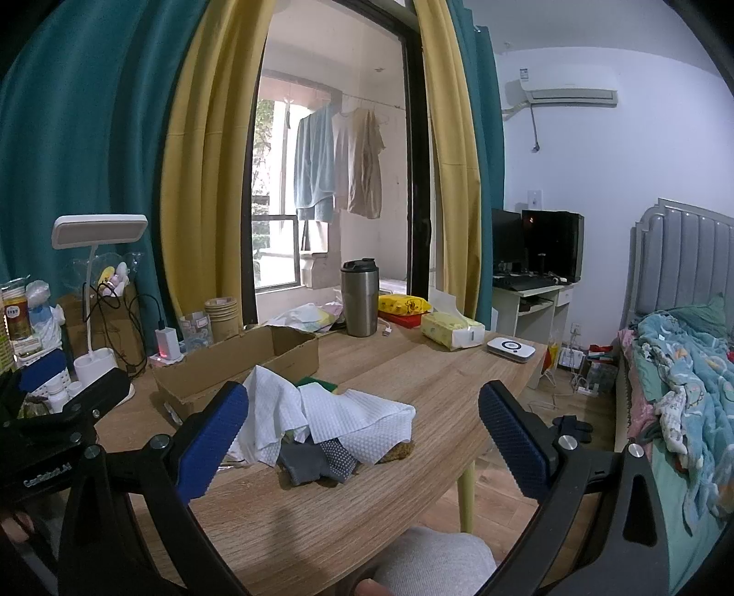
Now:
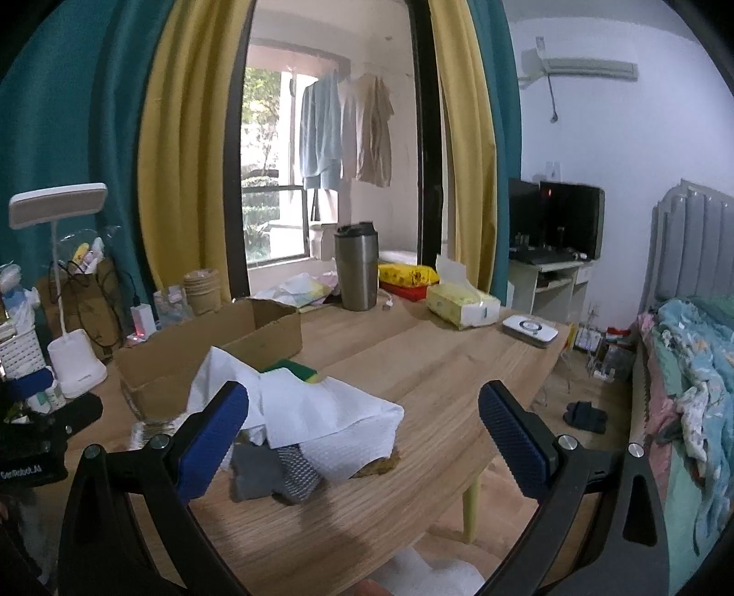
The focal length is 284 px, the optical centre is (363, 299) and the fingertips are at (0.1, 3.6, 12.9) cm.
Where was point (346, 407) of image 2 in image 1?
[370, 409]
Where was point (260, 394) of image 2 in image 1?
[302, 403]
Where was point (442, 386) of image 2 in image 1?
[439, 395]
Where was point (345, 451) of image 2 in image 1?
[374, 440]
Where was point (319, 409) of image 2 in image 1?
[349, 411]
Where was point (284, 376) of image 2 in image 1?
[316, 388]
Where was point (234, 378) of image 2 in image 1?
[280, 390]
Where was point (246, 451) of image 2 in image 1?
[291, 448]
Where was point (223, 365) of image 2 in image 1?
[267, 380]
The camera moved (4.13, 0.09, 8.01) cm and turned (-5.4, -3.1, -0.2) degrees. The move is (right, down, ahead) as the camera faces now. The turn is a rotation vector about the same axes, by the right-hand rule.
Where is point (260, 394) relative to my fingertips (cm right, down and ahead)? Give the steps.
Match in image 1: (302, 403)
Lens distortion: too large to triangulate
Depth: about 23.6 cm
Right of the camera: about -9.3 cm
Down from the camera: about 8.7 cm
From the fingertips = (right, down, depth) - fingertips = (-9.3, 8.7, 23.6) - (0.1, 3.6, 12.9) = (-9.4, 5.1, 10.7) cm
Between the fingers? no
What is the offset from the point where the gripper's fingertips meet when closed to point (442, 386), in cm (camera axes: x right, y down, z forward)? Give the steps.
Match in image 1: (439, 395)
Lens distortion: too large to triangulate
Depth: about 33.0 cm
Right of the camera: about 9.8 cm
Down from the camera: about 10.7 cm
From the fingertips = (right, down, depth) - fingertips = (9.8, 10.7, 33.0) - (0.1, 3.6, 12.9) = (9.7, 7.1, 20.1) cm
Between the fingers? no
